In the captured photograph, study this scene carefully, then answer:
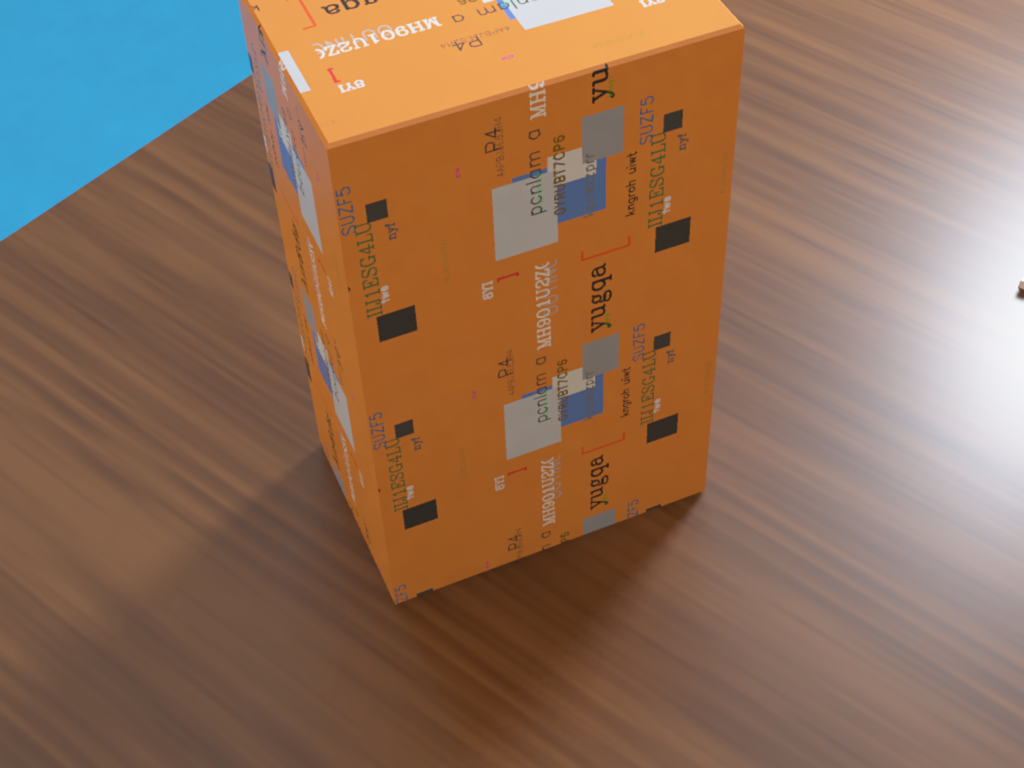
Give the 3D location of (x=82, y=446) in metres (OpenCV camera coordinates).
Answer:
(-0.128, 0.019, 0.477)

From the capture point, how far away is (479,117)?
0.329 metres

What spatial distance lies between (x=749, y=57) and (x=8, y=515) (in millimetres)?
313

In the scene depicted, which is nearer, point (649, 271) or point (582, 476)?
point (649, 271)

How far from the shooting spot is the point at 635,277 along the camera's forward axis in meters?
0.382

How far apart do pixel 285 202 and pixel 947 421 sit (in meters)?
0.208

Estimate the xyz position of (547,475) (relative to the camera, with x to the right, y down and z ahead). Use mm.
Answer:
(9, 24, 422)

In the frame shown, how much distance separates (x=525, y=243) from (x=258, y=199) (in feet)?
0.701

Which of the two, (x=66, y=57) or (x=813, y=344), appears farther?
(x=66, y=57)

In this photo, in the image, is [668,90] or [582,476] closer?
[668,90]

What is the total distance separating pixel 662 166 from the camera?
360mm

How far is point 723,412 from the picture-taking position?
0.478 metres

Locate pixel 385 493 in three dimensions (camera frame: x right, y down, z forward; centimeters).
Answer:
(-3.2, 2.7, 40.0)

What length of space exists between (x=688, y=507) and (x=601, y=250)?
0.360ft

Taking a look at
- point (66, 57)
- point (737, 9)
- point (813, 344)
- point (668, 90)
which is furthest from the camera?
point (66, 57)

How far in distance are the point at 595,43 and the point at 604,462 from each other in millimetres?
129

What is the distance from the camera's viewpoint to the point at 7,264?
532mm

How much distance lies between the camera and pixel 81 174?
185.2 cm

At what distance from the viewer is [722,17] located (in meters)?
0.343

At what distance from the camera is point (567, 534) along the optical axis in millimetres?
444

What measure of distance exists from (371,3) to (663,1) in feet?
0.209

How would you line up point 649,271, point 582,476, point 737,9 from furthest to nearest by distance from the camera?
point 737,9
point 582,476
point 649,271

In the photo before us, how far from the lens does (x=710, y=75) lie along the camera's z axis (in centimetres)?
34.7
